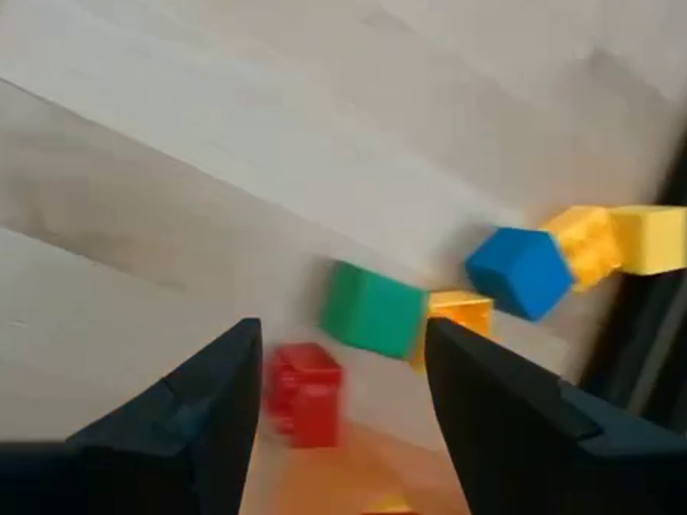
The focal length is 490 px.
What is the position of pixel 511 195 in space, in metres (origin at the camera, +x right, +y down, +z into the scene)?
(0.082, -0.031, 0.248)

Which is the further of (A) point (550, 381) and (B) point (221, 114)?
(B) point (221, 114)

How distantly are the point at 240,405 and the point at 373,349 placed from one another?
0.122 m

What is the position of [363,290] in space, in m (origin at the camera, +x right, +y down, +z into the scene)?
(0.007, 0.013, 0.194)

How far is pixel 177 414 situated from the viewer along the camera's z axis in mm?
61

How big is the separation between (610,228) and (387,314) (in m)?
0.128

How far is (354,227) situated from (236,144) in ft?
0.205

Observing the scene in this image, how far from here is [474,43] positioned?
0.750ft

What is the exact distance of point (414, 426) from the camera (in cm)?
24.6

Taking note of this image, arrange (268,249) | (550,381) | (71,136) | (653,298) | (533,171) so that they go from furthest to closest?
(653,298), (533,171), (268,249), (71,136), (550,381)

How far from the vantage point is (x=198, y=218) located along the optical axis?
0.635 feet

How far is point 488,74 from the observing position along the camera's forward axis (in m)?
0.233

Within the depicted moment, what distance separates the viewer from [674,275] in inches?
10.81

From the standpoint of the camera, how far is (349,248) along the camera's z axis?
22.0cm

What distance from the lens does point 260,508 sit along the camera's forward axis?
0.220 metres

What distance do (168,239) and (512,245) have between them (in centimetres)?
15.2

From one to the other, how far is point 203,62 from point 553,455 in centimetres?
17.7

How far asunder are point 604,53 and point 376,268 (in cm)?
16.2

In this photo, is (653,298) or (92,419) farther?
(653,298)

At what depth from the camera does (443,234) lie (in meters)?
0.237

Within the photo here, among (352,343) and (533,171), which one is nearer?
(352,343)

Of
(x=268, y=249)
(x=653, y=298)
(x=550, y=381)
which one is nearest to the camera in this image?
(x=550, y=381)

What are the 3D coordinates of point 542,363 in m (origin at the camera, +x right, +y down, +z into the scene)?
(0.107, 0.057, 0.271)
